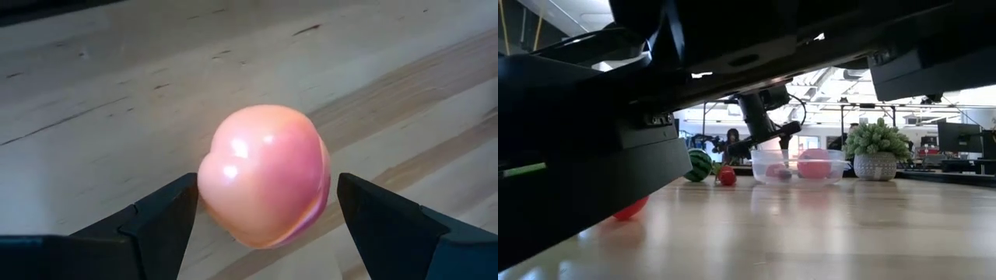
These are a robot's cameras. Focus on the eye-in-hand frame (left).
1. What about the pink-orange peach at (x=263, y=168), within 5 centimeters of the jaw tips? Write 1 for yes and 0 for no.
1
